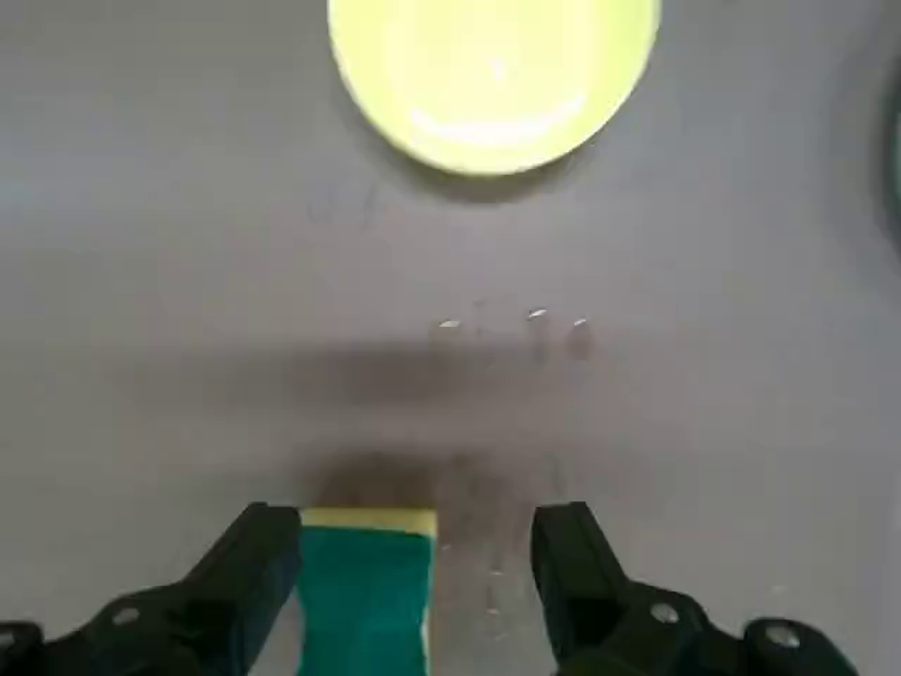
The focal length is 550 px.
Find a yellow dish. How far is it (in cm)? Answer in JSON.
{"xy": [494, 72], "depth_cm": 23.6}
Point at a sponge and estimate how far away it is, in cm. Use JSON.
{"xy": [365, 606], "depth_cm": 25.3}
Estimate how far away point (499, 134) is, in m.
0.239
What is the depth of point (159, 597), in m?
0.095
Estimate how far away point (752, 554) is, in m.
0.276
